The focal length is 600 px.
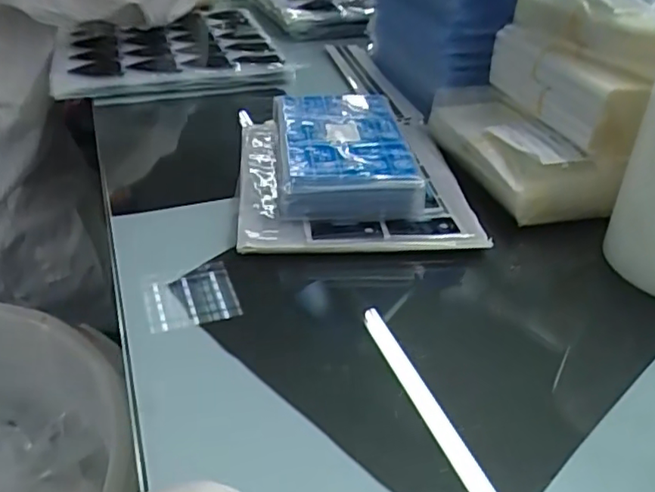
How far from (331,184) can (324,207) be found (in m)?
0.02

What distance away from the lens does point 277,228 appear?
0.50 meters

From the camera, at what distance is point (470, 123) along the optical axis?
2.231 ft

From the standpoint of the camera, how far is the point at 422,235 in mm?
490

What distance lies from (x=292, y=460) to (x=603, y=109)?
36.2cm

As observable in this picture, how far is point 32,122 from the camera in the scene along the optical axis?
0.84m

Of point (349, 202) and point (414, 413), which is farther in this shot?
point (414, 413)

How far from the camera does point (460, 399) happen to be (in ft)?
5.25

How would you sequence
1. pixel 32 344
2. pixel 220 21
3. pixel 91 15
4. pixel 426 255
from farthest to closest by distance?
1. pixel 220 21
2. pixel 91 15
3. pixel 32 344
4. pixel 426 255

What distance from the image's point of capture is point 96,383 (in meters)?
0.71

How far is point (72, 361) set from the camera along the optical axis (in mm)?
711

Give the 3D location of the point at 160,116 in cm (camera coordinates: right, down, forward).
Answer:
(-23.2, -17.9, 83.1)

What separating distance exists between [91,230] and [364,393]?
1.01m

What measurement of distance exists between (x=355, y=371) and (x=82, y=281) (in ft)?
3.06

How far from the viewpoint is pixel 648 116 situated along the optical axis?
0.45 metres

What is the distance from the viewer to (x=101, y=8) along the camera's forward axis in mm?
808

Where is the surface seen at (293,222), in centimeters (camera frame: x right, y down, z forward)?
(-2.8, -2.0, 49.9)

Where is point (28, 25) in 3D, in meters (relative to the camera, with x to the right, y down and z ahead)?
(-0.403, -0.297, 0.806)

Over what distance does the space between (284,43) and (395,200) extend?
0.55m

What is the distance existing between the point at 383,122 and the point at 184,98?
0.33 metres

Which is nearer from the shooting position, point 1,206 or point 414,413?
point 1,206

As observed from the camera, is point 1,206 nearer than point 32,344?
No

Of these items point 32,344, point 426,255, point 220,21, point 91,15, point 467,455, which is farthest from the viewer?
point 467,455
